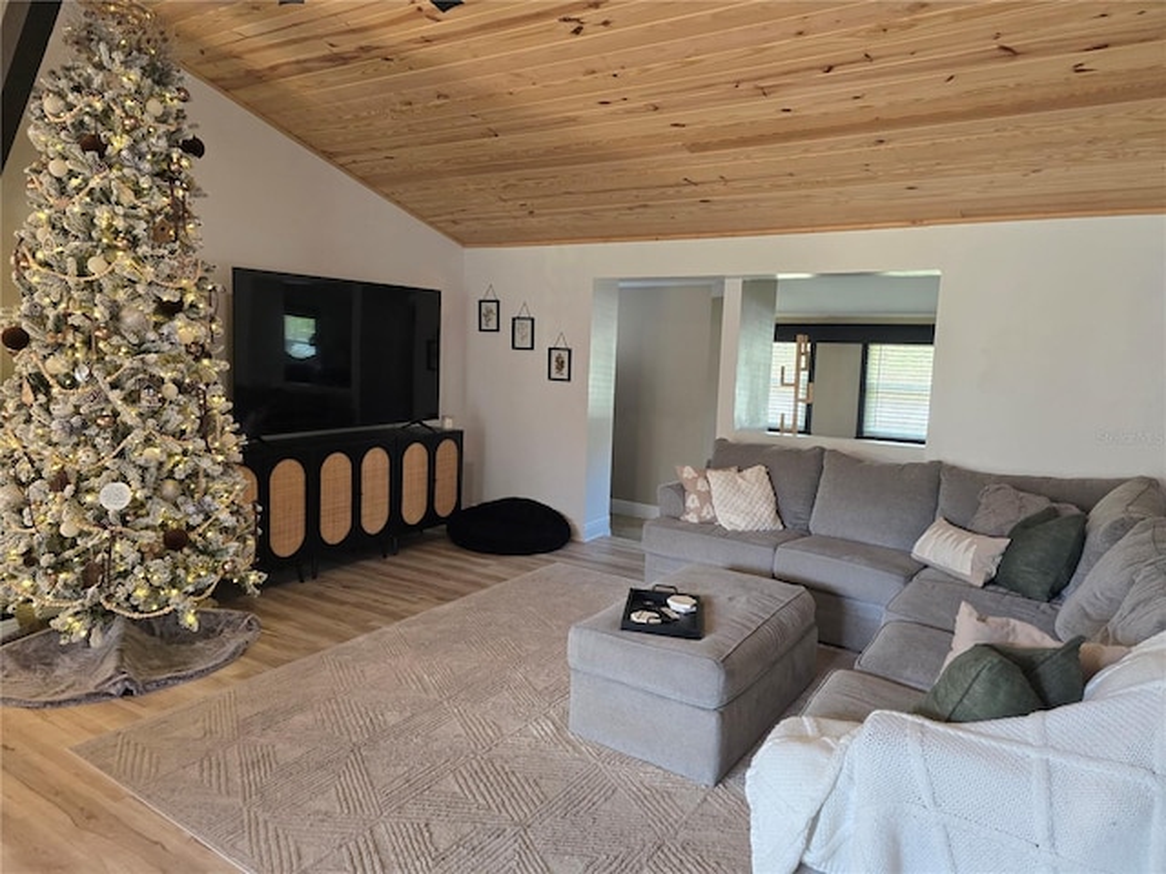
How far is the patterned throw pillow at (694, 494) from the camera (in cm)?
448.8
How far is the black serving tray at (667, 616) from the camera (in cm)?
280.2
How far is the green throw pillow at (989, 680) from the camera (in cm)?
168.8
